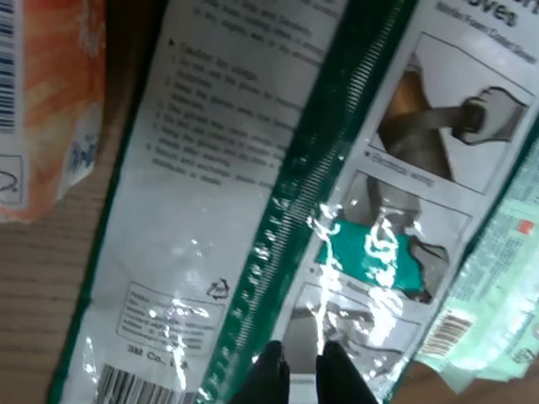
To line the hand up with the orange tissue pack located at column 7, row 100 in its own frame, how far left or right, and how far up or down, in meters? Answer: You'd move 0.056 m left and 0.059 m up.
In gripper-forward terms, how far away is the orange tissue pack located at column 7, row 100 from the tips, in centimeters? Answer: Something like 1.0 cm.
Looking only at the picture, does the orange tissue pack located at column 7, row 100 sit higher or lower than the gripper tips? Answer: In the picture, the orange tissue pack located at column 7, row 100 appears higher than the gripper tips.
